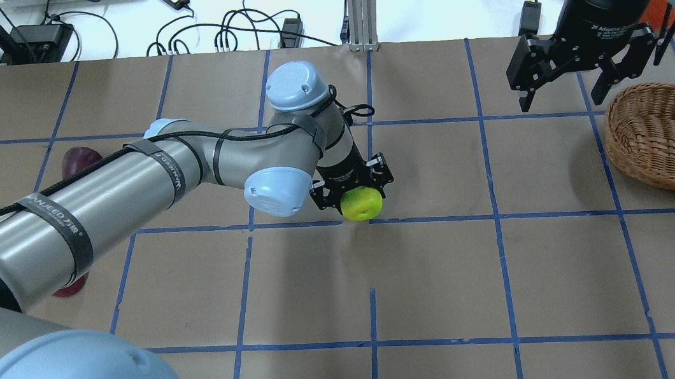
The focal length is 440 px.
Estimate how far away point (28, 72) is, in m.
1.101
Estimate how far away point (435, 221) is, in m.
0.874
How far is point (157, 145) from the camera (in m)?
0.508
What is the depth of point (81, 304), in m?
0.844
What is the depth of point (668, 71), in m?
0.991
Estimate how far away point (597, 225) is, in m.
0.855
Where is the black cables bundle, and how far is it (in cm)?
(225, 32), 118.5 cm
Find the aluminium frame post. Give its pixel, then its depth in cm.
(362, 13), 96.7 cm
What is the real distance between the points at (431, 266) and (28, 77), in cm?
108.3
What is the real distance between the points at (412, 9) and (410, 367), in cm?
96.9
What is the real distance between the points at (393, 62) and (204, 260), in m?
0.620
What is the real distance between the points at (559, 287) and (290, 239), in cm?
51.2
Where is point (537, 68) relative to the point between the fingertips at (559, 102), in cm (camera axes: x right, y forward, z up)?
-4.6, -4.4, 2.7
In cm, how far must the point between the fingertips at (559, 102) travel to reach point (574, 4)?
16.0
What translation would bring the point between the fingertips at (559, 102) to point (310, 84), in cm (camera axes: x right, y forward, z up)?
-31.7, -0.9, 1.9
